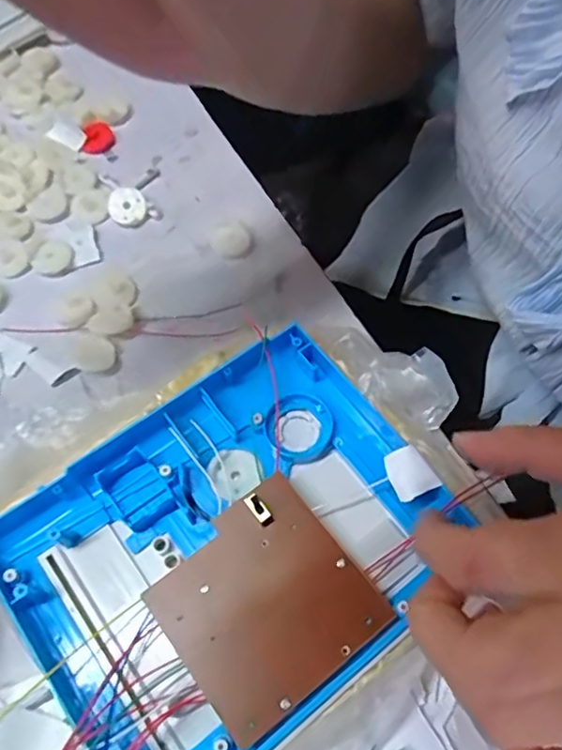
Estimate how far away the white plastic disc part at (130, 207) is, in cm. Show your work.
Endpoints: (107, 207), (147, 207)
Real size ≈ 2.5 cm
Size in the image = 147 − 107 = 40 px
Focal length ≈ 580 px
Depth = focal length × real size / size in the image = 580 × 2.5 / 40 = 36.2 cm
